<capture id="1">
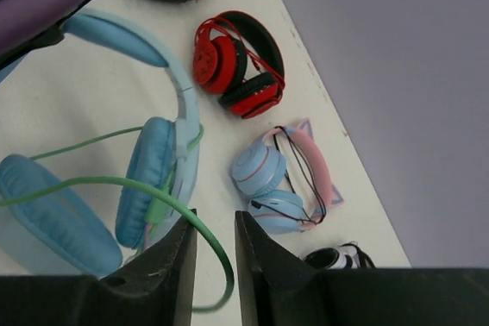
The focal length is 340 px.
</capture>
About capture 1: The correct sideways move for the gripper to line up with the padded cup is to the left.
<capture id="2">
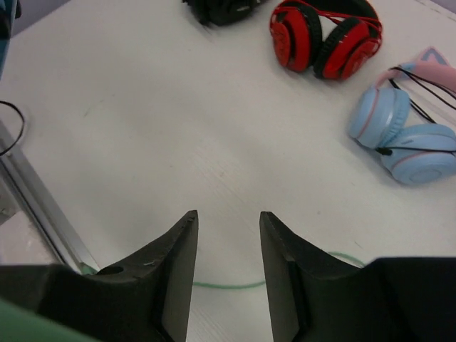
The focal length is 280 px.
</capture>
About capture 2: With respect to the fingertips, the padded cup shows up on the right side of the frame.
